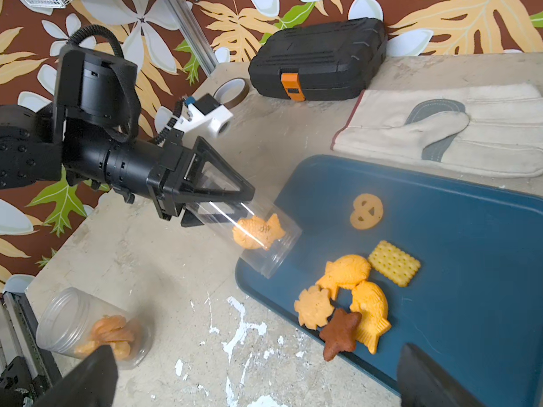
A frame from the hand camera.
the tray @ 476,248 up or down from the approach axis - Down
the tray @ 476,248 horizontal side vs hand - Right
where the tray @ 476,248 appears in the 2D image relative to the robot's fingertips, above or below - Above
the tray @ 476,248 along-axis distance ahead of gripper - 19cm
